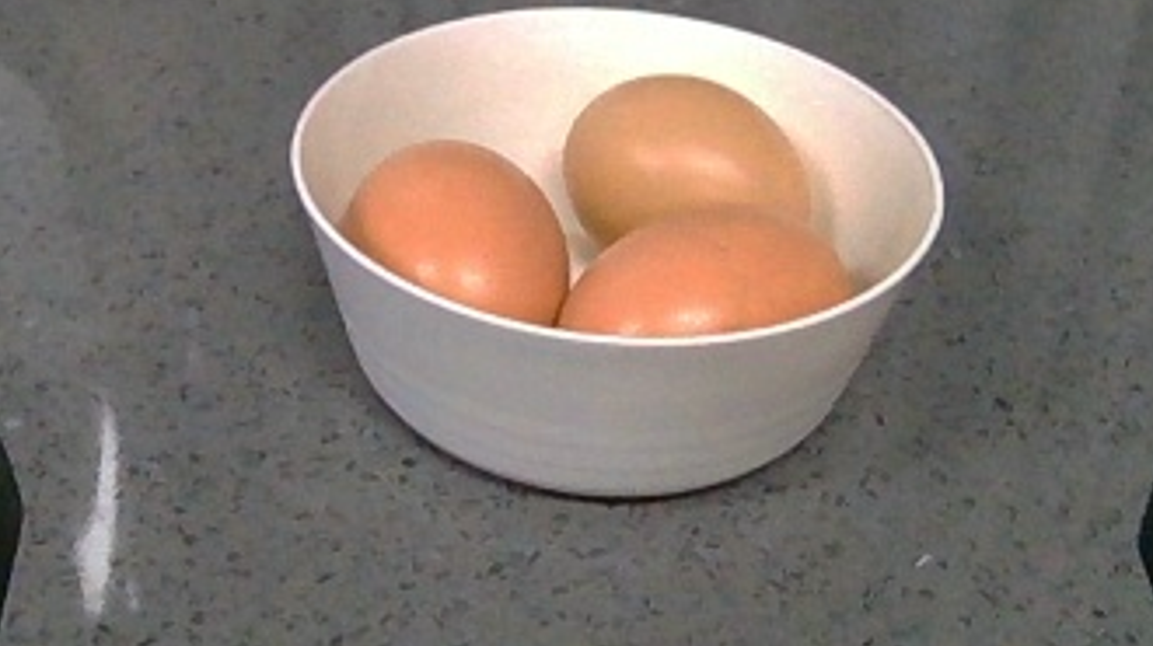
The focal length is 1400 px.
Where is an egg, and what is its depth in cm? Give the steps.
Position in the image: (445, 214)
Edges: (368, 174), (568, 274)
Size in pixels = √((568 - 368)² + (274 - 174)²) = 224 px
Physical size ≈ 4.2 cm
Depth = focal length · physical size / size in pixels = 1400 · 4.2 / 224 = 26.2 cm
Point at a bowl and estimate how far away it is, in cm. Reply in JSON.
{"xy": [553, 410], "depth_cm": 22.6}
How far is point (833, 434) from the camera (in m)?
0.263
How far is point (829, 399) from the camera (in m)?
0.248
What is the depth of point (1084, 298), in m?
0.303
